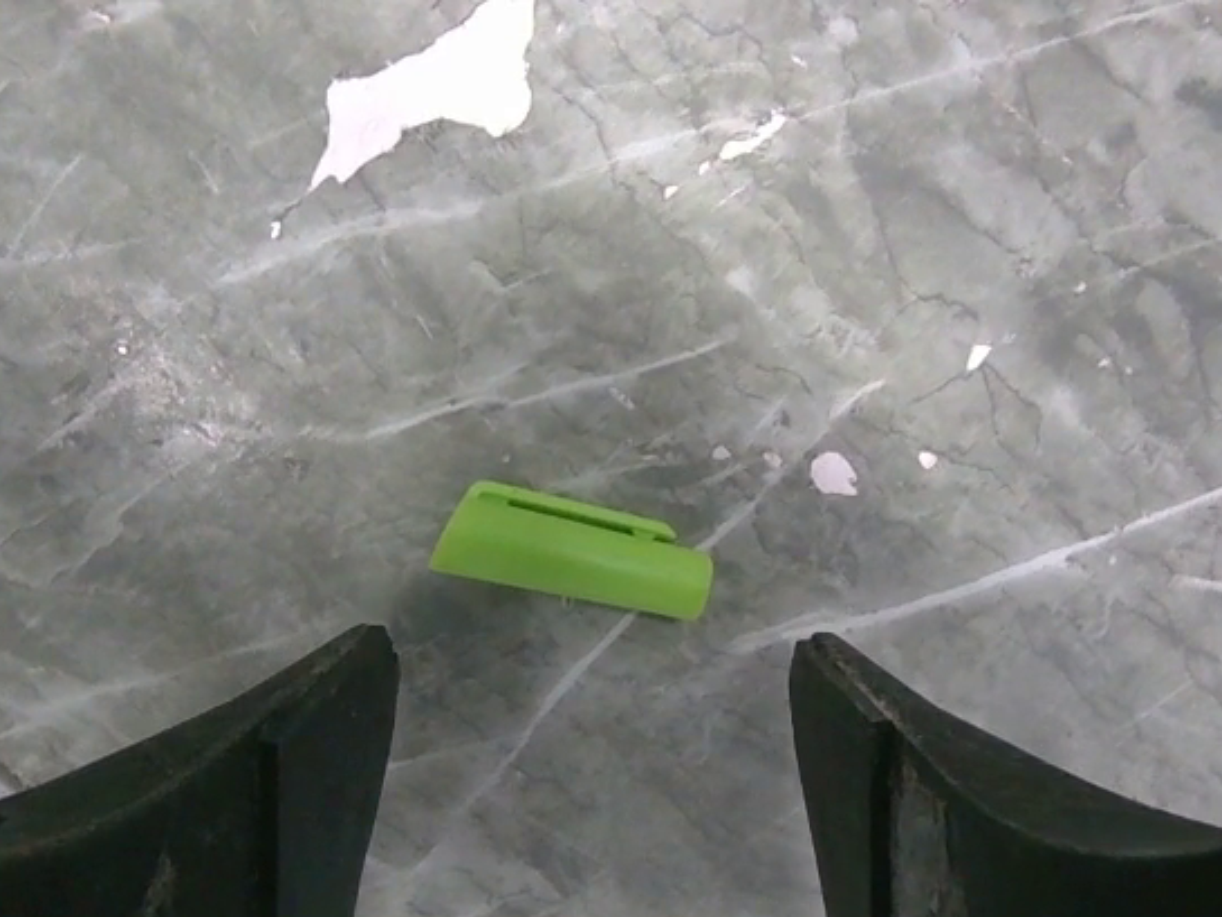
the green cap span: 4 cm
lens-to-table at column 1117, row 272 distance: 15 cm
